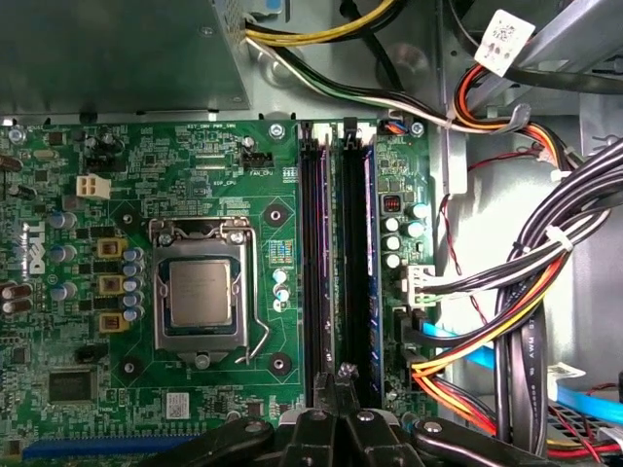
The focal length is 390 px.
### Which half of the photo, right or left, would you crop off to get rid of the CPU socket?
left

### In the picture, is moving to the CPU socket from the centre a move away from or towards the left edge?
towards

